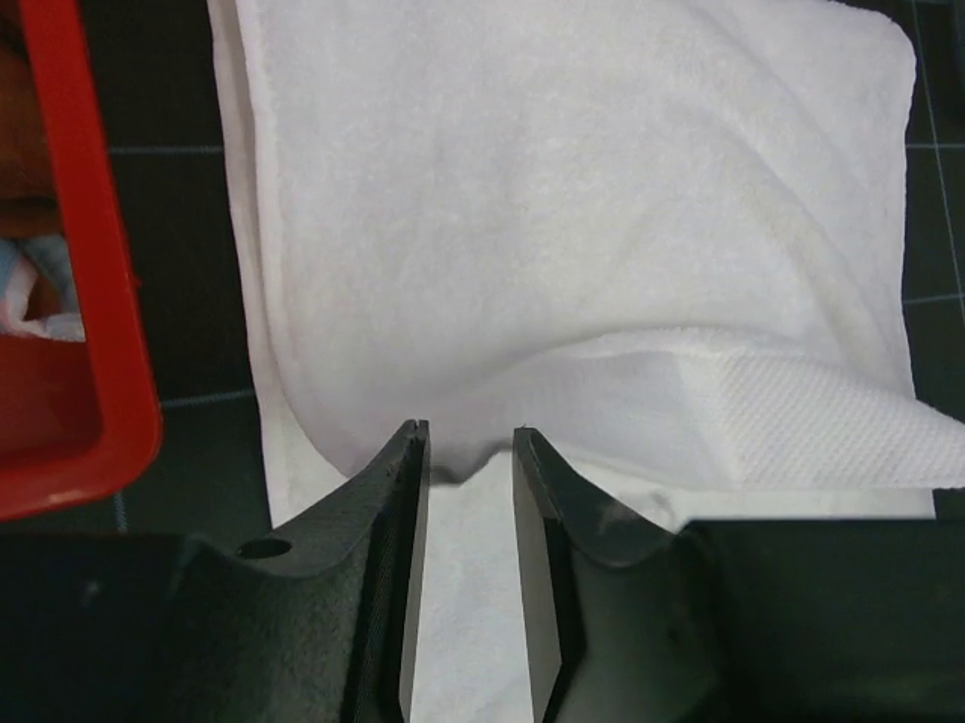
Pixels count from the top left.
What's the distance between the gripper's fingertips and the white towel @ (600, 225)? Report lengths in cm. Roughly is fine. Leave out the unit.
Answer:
20
